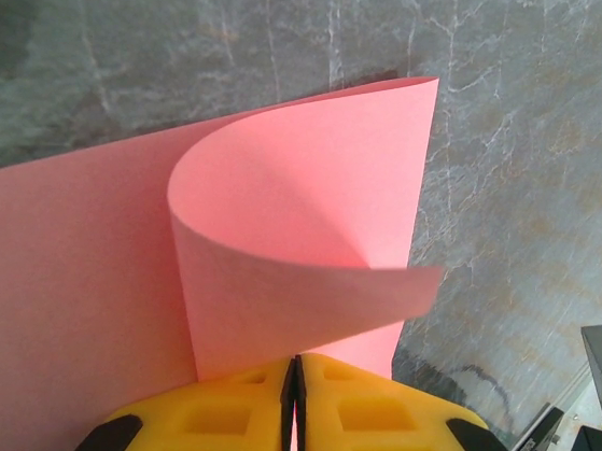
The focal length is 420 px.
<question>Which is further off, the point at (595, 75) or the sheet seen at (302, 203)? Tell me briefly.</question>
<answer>I think the point at (595, 75).</answer>
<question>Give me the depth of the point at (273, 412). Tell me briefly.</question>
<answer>Approximately 6.5 cm.</answer>
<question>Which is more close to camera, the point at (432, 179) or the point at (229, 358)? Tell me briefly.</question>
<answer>It looks like the point at (229, 358) is nearer.</answer>
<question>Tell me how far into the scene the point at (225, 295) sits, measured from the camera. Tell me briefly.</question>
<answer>7.2 cm.</answer>
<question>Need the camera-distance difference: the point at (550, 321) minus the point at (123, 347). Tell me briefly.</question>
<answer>It's 21.3 cm deeper.</answer>
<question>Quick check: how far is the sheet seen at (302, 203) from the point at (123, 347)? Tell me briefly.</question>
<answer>About 3.8 cm, straight-line.</answer>
